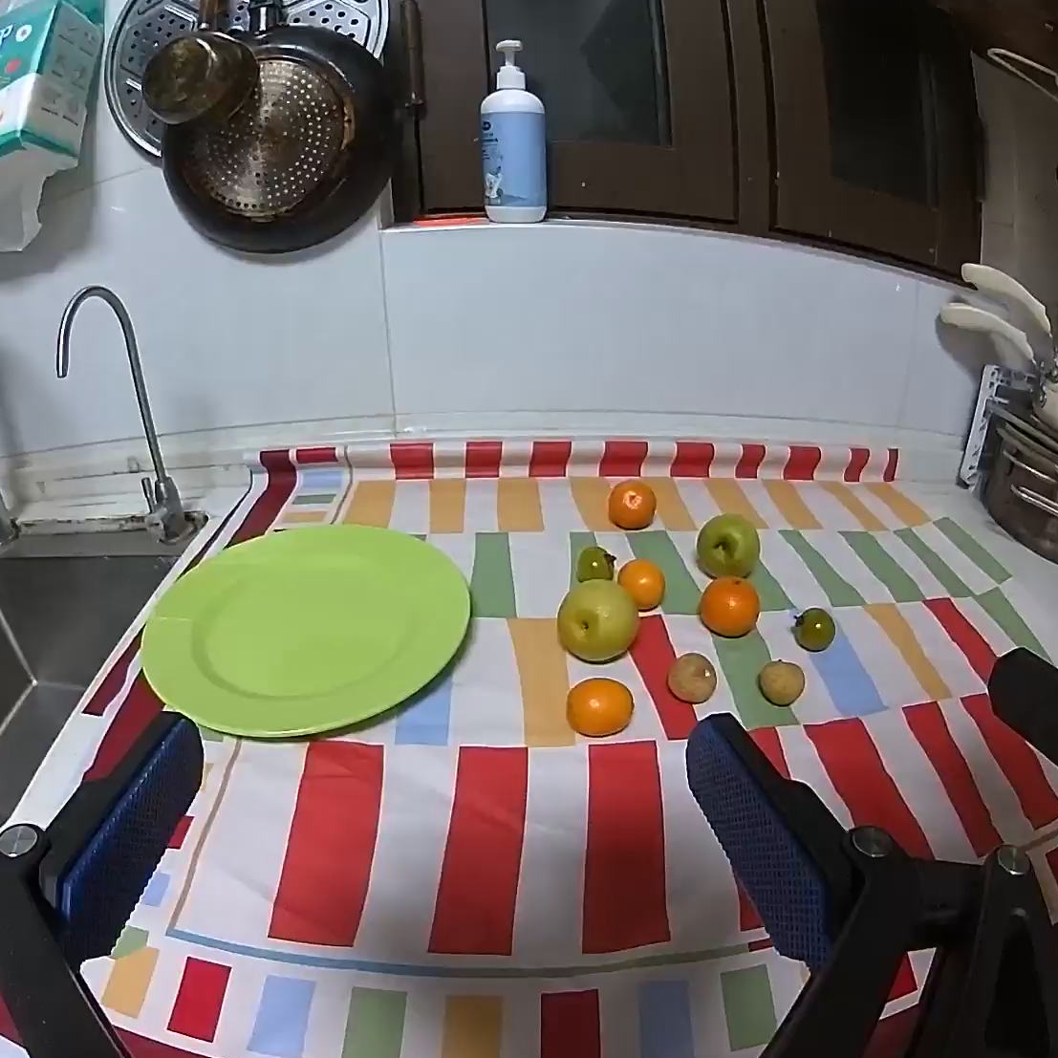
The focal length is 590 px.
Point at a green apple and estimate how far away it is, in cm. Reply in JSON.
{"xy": [596, 615], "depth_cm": 32.9}
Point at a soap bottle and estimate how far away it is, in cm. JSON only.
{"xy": [511, 114], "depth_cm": 41.9}
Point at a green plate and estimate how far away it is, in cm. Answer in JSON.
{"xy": [299, 632], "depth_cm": 38.0}
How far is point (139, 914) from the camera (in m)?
0.206
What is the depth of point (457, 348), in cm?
53.9
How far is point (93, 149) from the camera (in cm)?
42.2
